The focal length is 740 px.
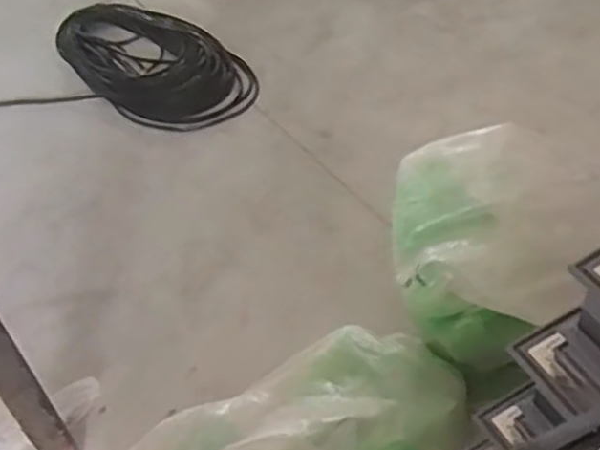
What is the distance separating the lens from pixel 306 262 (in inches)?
51.88

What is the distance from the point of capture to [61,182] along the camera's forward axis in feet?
5.026

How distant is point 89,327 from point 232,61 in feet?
2.405

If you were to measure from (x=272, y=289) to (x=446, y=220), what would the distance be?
37.2 cm

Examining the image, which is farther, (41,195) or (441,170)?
(41,195)

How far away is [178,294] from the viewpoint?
1.320 meters

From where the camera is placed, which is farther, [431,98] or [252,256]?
[431,98]

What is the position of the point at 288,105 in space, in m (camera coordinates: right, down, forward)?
(-0.026, -0.265, 1.645)

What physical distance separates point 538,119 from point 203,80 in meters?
0.747

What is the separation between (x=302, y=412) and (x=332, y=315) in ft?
1.056

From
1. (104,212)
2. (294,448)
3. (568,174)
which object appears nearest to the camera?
(294,448)

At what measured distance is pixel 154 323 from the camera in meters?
1.276

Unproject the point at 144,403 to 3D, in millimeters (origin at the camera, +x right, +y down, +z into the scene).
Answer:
(-242, 278, 1170)

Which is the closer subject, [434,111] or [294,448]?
[294,448]

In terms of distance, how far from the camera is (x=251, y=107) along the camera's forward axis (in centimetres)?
164.4

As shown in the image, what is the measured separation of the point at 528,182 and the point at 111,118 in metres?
0.964

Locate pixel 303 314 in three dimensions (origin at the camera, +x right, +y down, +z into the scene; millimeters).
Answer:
(6, 152, 1272)

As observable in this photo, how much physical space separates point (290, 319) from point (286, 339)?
3.7cm

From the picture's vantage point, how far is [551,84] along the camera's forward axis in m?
1.634

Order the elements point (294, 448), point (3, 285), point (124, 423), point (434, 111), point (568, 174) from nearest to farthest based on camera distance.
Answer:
point (294, 448) → point (568, 174) → point (124, 423) → point (3, 285) → point (434, 111)

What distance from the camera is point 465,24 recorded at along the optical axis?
179.2 cm

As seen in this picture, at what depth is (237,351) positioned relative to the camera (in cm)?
123.7

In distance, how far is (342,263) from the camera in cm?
131.7
